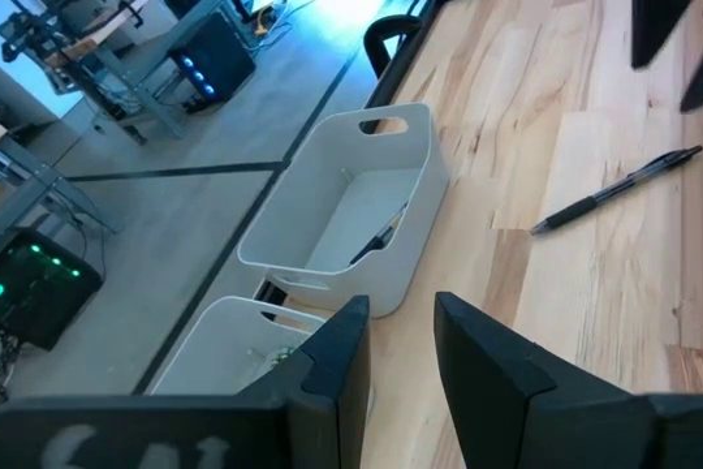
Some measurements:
Q1. gripper pushed 100 mm where it points... still short of the black pen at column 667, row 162?
a: No
b: Yes
A1. b

Q2. What lateral offset do the fingertips have to make up to be aligned with the black pen?
a: 231 mm to the right
b: 231 mm to the left
A2. a

